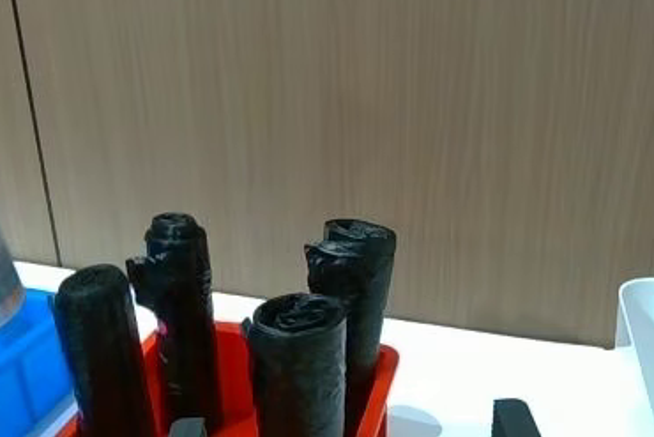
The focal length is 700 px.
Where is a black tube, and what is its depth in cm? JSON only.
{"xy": [92, 306], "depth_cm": 35.8}
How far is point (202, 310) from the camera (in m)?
0.466
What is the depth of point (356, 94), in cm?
59.3
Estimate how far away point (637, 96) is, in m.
0.526
